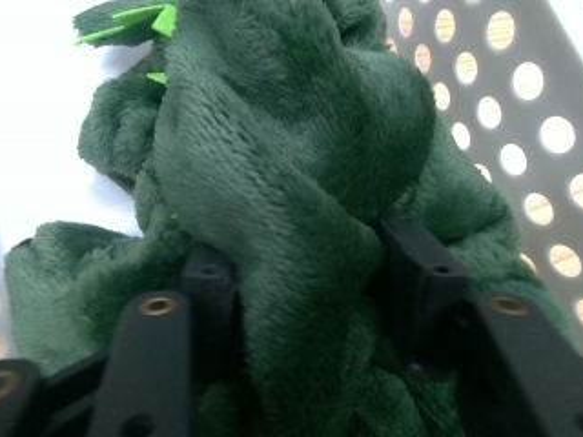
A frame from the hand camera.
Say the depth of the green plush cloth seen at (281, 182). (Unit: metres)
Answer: Around 0.070 m.
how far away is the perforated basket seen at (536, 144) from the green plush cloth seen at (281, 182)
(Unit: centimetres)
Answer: Around 6.7 cm.
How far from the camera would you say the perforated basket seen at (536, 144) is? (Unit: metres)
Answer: Around 0.098 m.
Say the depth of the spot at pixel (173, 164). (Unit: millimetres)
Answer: Around 77 mm.
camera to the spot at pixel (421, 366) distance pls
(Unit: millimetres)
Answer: Around 76 mm.
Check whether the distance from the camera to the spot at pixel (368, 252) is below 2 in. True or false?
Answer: False.
